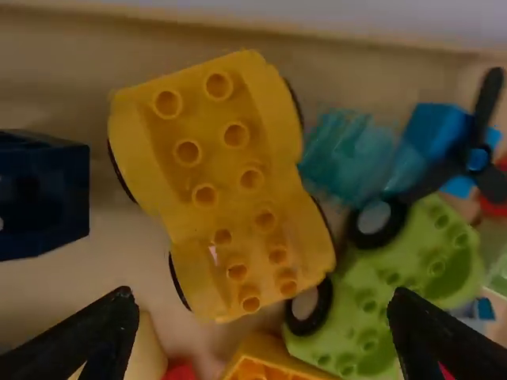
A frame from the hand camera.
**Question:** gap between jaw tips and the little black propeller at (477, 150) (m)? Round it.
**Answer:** 0.10m

